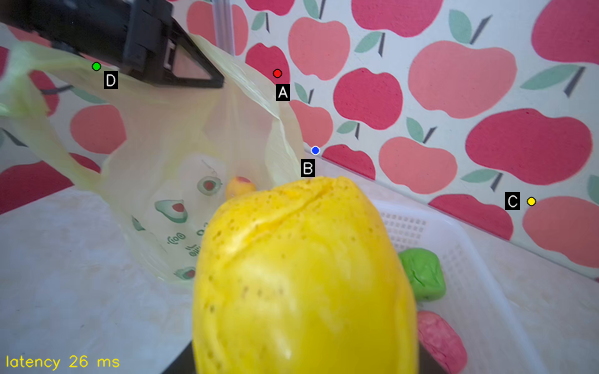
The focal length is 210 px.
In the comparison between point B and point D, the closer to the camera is point D.
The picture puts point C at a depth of 0.46 m.
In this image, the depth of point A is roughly 0.67 m.
